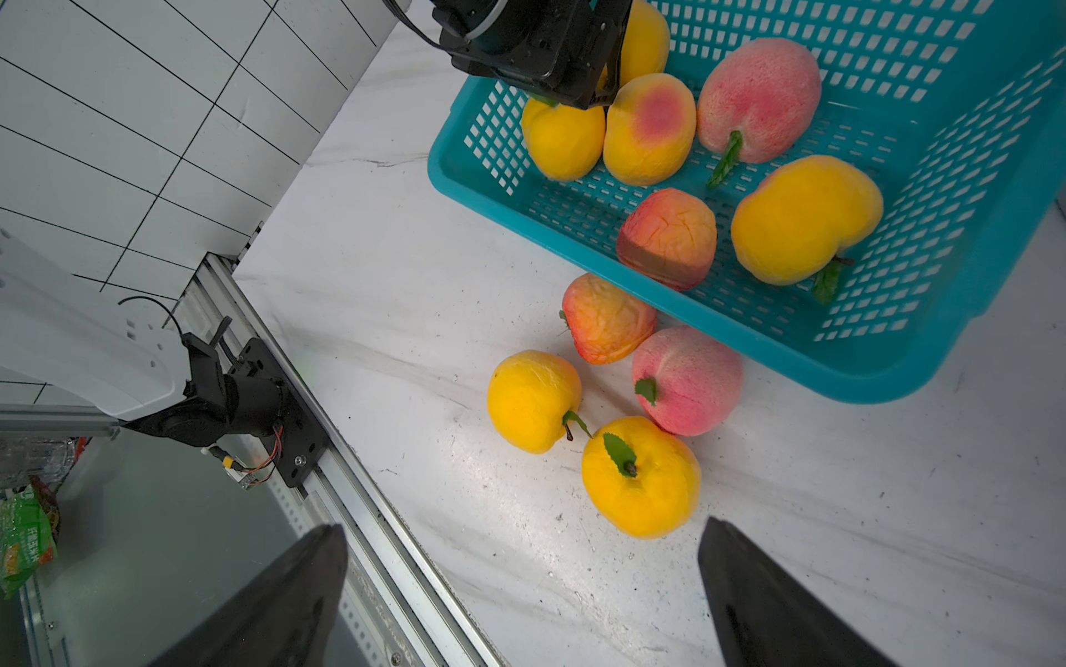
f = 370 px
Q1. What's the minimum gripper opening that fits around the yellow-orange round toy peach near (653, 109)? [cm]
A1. It measures about 7.0 cm.

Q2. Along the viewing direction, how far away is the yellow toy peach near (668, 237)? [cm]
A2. 27.3 cm, roughly.

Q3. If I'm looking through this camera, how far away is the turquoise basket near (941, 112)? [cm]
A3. 26.5 cm, roughly.

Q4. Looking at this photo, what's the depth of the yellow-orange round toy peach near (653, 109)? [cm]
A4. Around 29.2 cm.

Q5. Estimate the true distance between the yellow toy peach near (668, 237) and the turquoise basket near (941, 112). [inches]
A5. Around 8.2 in, point to point.

